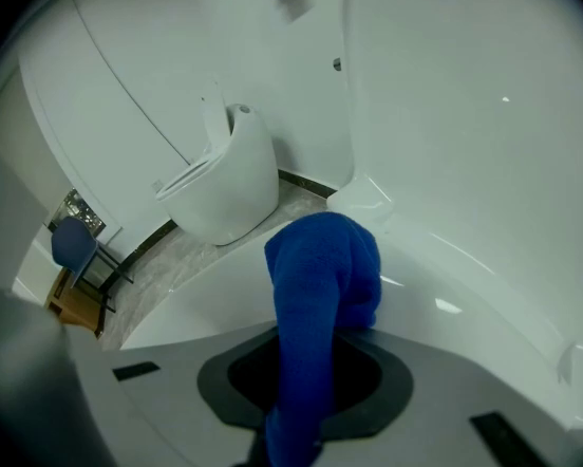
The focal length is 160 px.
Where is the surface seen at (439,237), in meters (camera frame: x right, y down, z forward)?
(0.121, 0.001, 0.099)

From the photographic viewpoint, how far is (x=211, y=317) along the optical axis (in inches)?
4.85

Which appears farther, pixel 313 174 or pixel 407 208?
pixel 313 174

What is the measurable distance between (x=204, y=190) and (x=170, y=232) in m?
1.10

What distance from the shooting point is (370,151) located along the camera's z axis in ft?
0.44

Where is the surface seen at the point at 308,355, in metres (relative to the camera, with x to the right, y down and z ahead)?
(0.007, 0.060, 0.065)

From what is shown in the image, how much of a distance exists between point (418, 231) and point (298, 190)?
104.9 cm

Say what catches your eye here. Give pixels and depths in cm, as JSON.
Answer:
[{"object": "cloth", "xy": [320, 273], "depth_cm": 7.4}]

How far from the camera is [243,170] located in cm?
73.1

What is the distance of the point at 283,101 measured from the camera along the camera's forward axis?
0.71 metres

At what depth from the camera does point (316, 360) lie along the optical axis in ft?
0.21

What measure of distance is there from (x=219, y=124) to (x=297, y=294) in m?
0.90

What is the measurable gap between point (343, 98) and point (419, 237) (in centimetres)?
58.3

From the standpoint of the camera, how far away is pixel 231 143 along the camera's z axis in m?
0.64

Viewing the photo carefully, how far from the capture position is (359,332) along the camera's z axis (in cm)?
7.6

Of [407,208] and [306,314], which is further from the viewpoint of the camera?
[407,208]

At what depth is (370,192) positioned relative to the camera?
14.2cm

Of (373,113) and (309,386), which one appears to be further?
(373,113)
